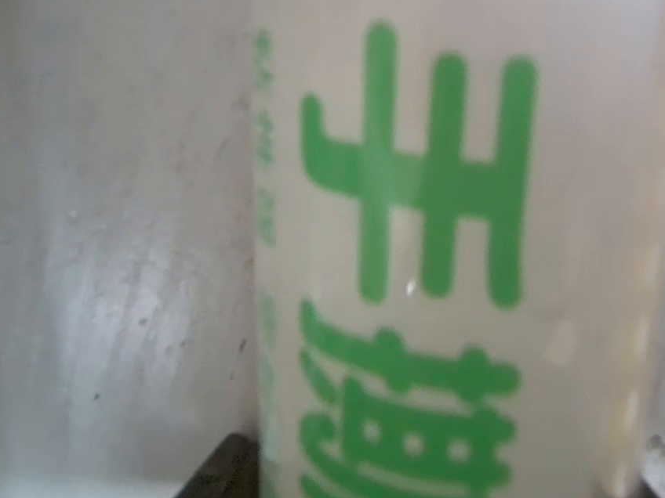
How far into the scene is the surface at (103, 276), counting from the camera? (in cm) A rough figure will do.
around 10 cm
How far is the surface at (252, 485) from me, looking through this camera? (in cm) A rough figure will do.
around 9 cm
depth from camera for the surface at (231, 159)
(in cm) A rough figure will do.
around 9 cm
